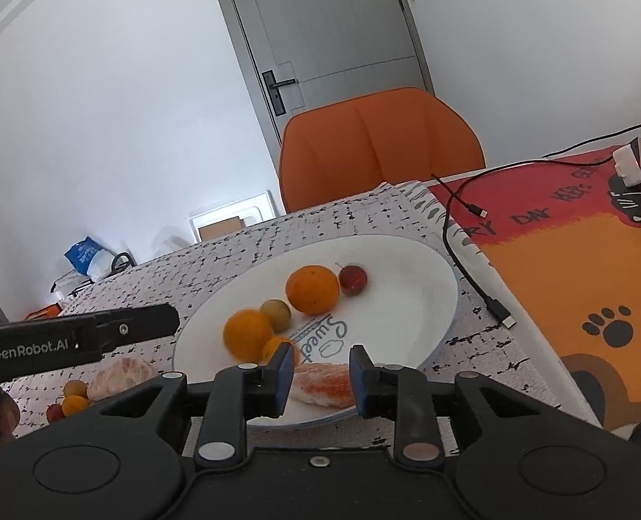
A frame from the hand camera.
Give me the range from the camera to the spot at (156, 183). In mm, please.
1726 millimeters
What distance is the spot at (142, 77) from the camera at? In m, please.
1.467 meters
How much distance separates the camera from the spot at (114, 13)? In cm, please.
127.6 centimeters
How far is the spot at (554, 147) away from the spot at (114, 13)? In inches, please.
83.1 inches
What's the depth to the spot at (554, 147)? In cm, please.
78.1 centimeters
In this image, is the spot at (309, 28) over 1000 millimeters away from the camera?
yes
